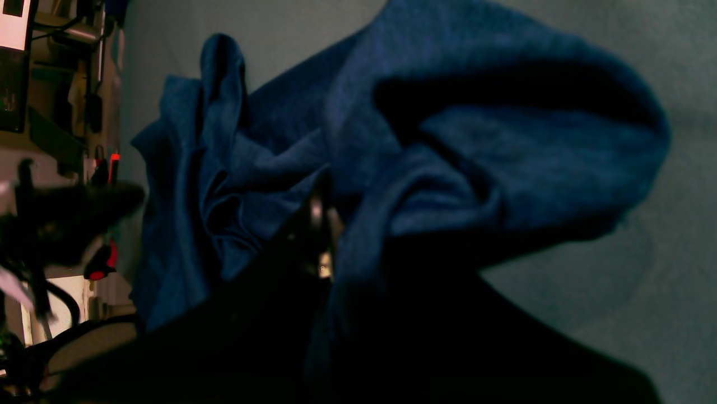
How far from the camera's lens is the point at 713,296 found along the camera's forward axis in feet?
0.24
